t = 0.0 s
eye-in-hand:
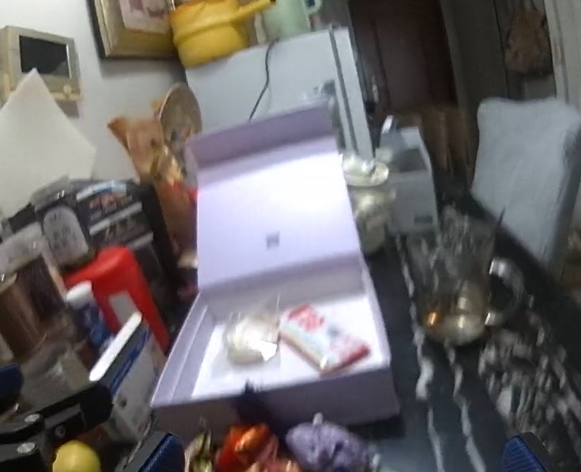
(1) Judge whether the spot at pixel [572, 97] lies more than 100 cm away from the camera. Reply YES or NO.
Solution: YES
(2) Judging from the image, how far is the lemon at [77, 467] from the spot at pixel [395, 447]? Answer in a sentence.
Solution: I'd say 29.6 cm.
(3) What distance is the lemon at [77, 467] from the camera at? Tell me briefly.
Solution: 28.3 cm from the camera.
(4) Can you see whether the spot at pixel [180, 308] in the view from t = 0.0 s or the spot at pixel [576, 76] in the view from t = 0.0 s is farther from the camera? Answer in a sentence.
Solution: The spot at pixel [576, 76] in the view from t = 0.0 s is farther.
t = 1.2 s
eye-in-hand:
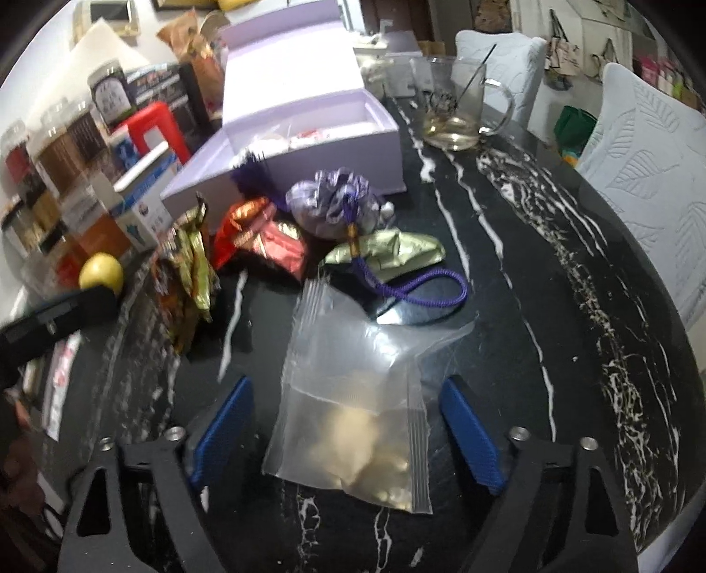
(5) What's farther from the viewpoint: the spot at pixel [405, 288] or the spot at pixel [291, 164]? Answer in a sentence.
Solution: That's the spot at pixel [291, 164].
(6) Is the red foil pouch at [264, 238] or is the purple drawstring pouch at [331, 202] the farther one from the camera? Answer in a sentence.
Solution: The farther one is the red foil pouch.
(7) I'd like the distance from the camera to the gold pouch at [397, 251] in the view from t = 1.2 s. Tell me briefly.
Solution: Approximately 15.5 cm.
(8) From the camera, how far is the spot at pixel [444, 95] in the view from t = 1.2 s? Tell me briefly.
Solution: Roughly 20.7 cm.
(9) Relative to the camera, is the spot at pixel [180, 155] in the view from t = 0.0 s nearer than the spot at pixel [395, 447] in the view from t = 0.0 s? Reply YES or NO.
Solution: NO
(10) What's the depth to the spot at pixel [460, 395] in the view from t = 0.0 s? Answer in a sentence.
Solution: That's 30.8 cm.
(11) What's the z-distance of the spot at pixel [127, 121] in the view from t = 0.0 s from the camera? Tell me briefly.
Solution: Estimated at 57.1 cm.
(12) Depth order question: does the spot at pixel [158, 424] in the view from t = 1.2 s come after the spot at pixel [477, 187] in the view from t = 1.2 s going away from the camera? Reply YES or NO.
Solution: NO
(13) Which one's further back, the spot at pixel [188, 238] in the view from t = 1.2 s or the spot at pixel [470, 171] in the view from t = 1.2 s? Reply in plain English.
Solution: The spot at pixel [470, 171] in the view from t = 1.2 s, I'd say.
